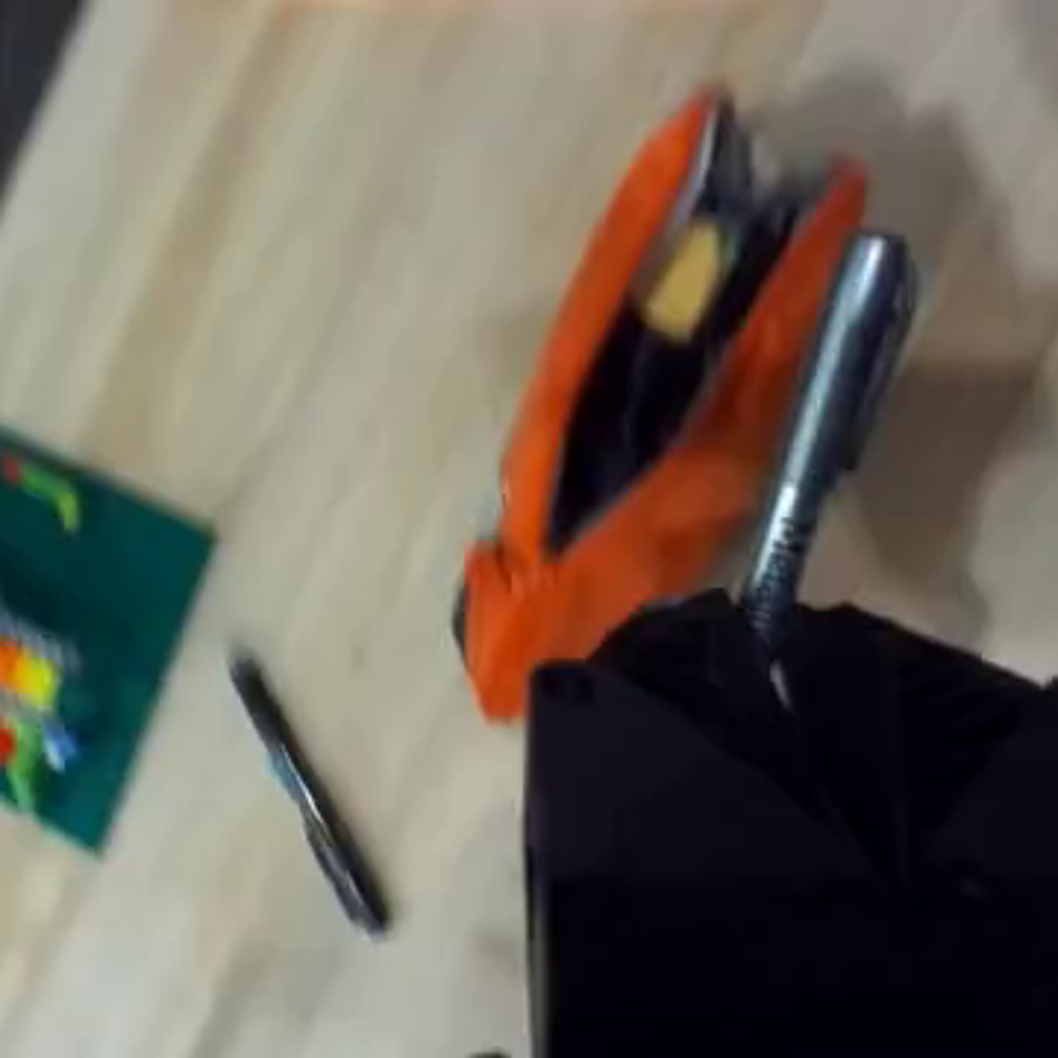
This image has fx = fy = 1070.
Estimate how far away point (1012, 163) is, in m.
0.40
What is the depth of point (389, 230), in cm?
46.7
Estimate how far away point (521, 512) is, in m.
0.35
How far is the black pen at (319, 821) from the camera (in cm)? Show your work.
Real span ≈ 13.5 cm
Endpoints: (232, 658), (379, 932)
Span in the image = √((379 − 232)² + (932 − 658)²) = 311 px
Depth = focal length × real span ÷ span in the image = 1070 × 13.5 ÷ 311 = 46.4 cm
